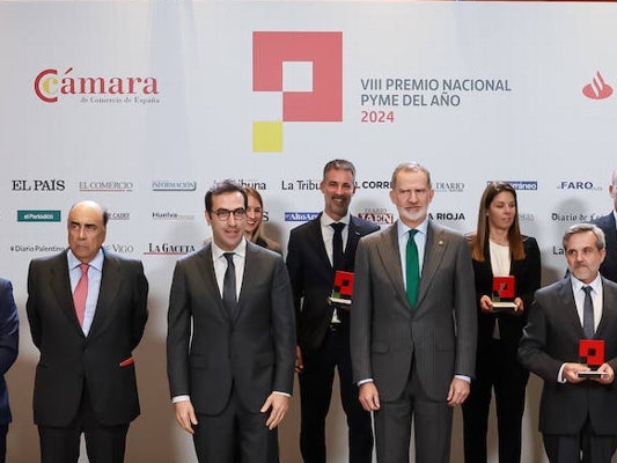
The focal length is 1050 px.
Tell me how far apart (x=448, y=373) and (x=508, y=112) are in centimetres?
190

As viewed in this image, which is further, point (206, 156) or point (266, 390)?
point (206, 156)

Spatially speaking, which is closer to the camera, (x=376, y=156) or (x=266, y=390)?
(x=266, y=390)

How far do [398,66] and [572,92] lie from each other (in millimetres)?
935

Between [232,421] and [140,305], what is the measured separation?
24.9 inches

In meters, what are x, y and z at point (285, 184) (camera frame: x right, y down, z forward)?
(-0.12, -0.24, 5.60)

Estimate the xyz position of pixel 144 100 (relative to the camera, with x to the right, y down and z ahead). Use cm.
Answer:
(-85, -68, 567)

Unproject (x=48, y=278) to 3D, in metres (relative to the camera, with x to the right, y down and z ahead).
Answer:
(-1.04, 0.19, 4.30)

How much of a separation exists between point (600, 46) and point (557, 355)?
6.95 ft

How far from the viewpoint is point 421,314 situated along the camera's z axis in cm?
417

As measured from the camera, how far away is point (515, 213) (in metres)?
4.76

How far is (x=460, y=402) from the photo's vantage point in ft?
13.5

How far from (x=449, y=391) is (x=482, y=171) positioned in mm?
1741

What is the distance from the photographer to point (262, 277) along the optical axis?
417 cm

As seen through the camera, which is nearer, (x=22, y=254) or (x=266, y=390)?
(x=266, y=390)

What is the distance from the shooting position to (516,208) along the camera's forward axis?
4.94 m

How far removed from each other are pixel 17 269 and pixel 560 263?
2.88 m

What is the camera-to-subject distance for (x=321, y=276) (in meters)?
4.88

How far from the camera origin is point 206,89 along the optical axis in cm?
565

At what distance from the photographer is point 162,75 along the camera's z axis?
18.6ft

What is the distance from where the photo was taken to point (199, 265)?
4.20 metres
